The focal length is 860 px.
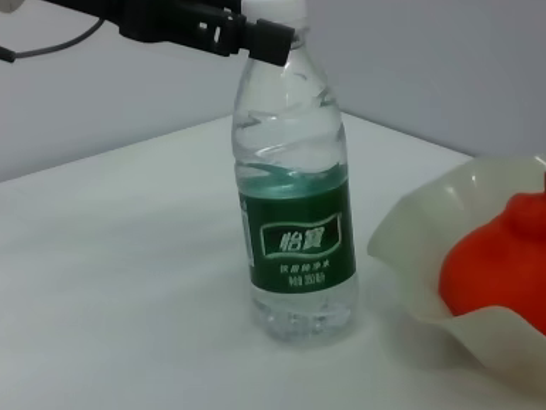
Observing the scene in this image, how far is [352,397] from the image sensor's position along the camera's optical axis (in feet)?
1.370

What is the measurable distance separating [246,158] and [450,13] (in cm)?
29.0

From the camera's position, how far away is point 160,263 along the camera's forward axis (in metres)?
0.596

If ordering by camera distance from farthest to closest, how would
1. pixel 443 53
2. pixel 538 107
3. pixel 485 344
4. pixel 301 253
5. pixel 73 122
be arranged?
1. pixel 73 122
2. pixel 443 53
3. pixel 538 107
4. pixel 301 253
5. pixel 485 344

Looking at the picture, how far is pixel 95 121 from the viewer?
2.810 ft

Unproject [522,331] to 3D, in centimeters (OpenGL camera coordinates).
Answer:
(10.3, -5.3, -35.8)

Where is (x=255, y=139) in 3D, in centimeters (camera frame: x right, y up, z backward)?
(-0.9, 3.3, -44.1)

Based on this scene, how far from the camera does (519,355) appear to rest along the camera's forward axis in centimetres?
37.6

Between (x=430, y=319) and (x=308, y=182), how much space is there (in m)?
0.096

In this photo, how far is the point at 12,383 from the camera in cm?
47.6

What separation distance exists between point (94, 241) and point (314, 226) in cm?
26.1

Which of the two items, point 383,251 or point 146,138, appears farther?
point 146,138

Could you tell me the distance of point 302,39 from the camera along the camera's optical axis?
432 mm

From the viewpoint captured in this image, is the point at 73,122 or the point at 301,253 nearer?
the point at 301,253

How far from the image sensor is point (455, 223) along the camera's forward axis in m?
0.494

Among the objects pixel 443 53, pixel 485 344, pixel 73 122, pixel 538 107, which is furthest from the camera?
pixel 73 122

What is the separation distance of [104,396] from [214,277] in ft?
0.443

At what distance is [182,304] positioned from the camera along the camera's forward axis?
535 millimetres

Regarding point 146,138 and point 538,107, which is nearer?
point 538,107

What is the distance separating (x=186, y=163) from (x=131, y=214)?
0.115 m

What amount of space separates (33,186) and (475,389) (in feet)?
1.666

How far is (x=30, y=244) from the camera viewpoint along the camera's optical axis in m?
0.662

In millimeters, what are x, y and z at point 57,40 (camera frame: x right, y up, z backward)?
(-203, 154, -815)
